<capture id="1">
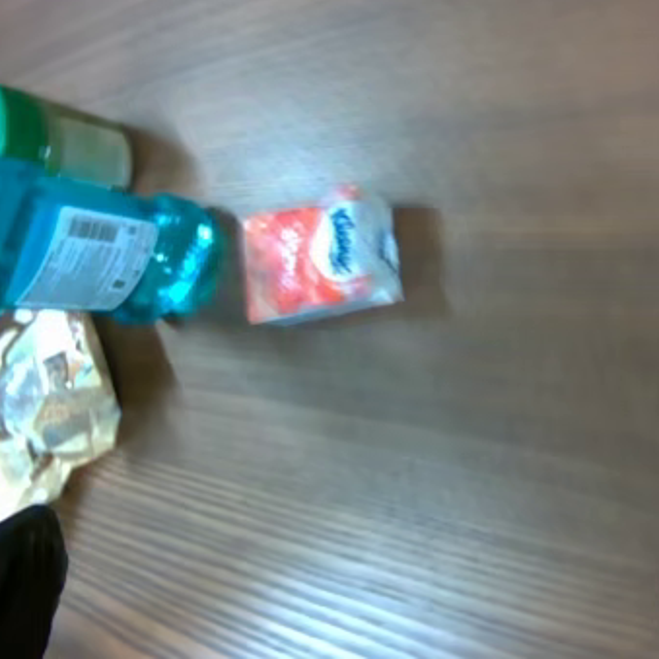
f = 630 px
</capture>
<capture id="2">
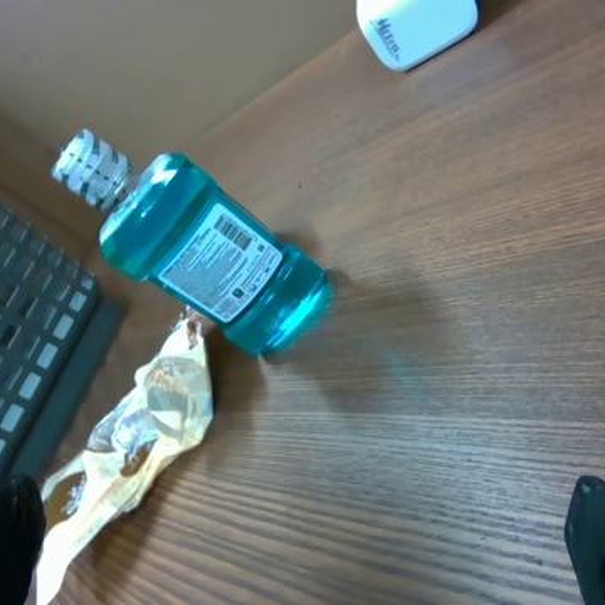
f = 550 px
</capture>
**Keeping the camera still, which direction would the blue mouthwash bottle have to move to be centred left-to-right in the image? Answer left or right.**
Right.

